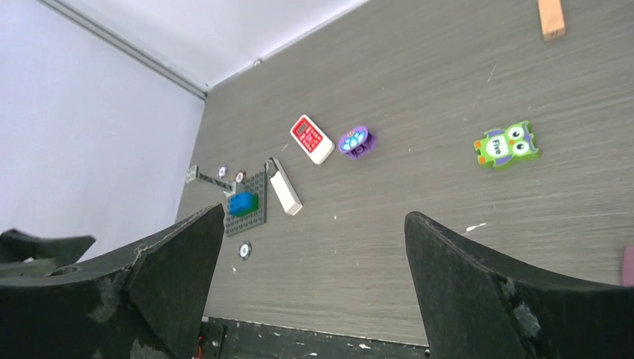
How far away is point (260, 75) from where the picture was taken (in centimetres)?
93.6

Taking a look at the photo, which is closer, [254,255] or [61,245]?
[61,245]

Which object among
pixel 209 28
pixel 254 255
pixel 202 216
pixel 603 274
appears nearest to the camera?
pixel 202 216

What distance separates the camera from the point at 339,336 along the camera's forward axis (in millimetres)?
497

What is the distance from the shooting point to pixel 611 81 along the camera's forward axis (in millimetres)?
389

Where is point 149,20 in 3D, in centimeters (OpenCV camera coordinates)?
(-47.9, -45.2, 90.4)

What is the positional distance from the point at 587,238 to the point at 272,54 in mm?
842

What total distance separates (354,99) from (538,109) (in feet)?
1.064

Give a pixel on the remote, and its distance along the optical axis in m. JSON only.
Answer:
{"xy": [312, 139], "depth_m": 0.670}

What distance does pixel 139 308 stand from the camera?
0.266 feet

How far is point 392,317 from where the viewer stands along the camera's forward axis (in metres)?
0.456

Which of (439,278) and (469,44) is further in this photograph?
(469,44)

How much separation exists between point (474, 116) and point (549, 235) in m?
0.198

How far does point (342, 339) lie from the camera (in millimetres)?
491

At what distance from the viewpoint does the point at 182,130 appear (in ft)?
3.621

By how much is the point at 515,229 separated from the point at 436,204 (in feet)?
0.351

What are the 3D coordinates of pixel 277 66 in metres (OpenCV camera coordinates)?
(-0.116, -0.317, 0.895)

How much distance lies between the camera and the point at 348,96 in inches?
26.47
